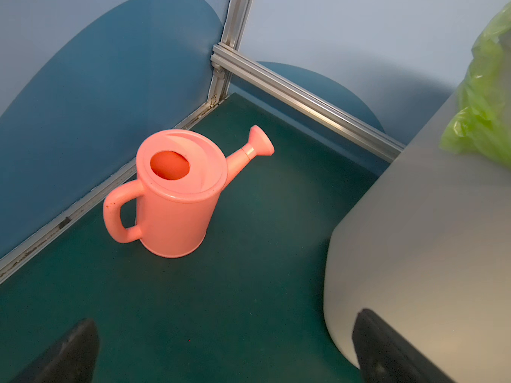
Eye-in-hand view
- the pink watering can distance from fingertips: 19.2 cm.
